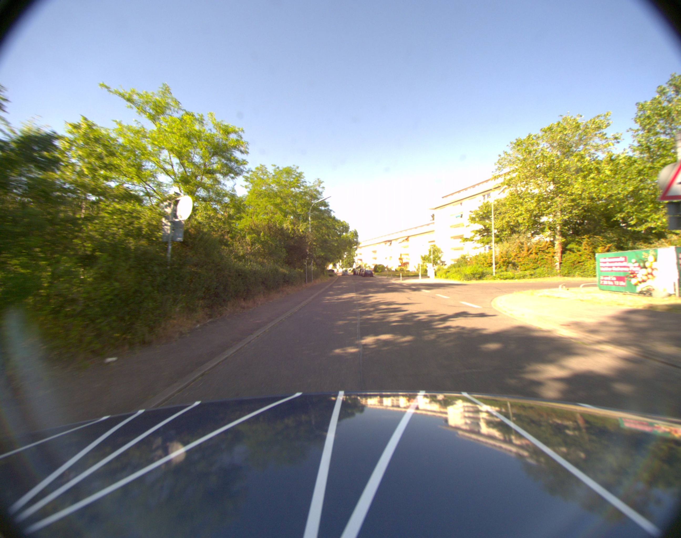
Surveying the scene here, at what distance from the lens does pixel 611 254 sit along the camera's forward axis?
10981 mm

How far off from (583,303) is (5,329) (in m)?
12.3

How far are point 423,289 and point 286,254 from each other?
9.70 metres

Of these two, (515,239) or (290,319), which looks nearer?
(290,319)

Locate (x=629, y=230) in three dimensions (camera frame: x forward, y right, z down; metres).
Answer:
(23.53, 28.31, -4.03)

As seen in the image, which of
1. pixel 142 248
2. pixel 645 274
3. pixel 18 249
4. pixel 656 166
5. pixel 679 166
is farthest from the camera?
pixel 656 166

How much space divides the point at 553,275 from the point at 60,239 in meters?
26.9

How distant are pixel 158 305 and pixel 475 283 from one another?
1682 centimetres

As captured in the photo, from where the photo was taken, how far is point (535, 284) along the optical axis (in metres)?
13.2

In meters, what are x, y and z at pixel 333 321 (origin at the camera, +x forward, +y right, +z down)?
(7.57, -0.26, 1.57)

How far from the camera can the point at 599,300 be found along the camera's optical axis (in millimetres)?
7611

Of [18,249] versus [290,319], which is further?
[290,319]

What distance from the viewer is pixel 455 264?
1035 inches

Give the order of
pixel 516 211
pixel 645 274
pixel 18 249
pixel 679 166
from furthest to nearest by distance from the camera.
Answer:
pixel 516 211
pixel 645 274
pixel 679 166
pixel 18 249

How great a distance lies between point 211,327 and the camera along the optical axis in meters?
6.82

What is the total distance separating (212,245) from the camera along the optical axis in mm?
7714

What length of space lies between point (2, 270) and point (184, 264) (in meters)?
3.27

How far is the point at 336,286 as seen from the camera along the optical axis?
21.7 meters

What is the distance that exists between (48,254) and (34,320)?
1083 millimetres

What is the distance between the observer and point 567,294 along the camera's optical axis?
9217 mm

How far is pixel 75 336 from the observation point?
12.4 ft

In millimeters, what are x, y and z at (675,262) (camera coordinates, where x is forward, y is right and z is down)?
(10228, 14260, -414)

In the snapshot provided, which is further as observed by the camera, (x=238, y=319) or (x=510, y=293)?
(x=510, y=293)
